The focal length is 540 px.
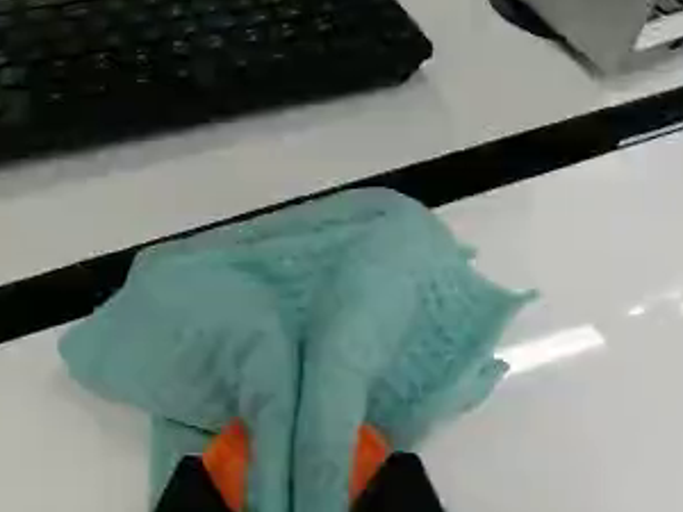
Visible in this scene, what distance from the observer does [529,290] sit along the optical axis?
9.84 inches

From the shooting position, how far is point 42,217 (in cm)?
25.5

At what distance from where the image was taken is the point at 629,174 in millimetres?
300

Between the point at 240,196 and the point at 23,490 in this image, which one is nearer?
the point at 23,490

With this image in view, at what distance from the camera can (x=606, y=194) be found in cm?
29.1

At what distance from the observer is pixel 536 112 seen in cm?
31.6

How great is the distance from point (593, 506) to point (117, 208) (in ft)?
0.789

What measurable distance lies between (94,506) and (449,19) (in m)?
0.332

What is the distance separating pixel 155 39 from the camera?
29.2 cm

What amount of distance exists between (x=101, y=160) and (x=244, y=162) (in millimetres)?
73

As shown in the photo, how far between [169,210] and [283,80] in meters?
0.088

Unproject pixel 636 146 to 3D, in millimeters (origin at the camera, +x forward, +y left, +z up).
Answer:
(313, -154, 55)

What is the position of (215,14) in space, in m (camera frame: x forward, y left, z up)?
(0.311, 0.069, 0.127)

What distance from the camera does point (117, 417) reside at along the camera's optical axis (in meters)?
0.203

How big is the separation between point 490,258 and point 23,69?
0.793 feet

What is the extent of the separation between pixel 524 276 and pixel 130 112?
20.2 centimetres

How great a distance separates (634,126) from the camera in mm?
332

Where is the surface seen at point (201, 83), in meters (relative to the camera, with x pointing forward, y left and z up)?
(0.277, 0.069, 0.083)

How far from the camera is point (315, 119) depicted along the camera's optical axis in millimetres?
305

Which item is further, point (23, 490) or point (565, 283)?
point (565, 283)
